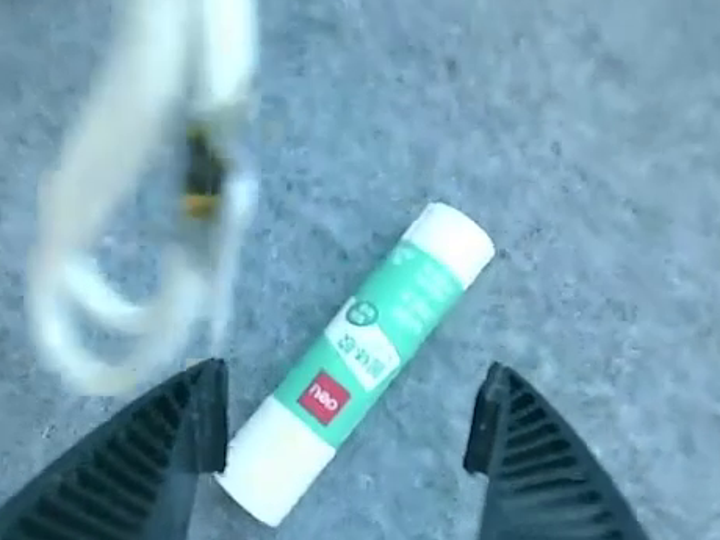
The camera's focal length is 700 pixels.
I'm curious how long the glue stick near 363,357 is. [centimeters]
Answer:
About 8.3 cm.
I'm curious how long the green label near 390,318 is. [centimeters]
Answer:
About 4.7 cm.
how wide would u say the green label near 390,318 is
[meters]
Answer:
About 0.019 m.
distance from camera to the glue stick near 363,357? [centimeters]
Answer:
About 15.7 cm.
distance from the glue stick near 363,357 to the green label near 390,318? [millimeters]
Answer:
About 11 mm.
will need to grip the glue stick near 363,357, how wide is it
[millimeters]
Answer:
About 19 mm.
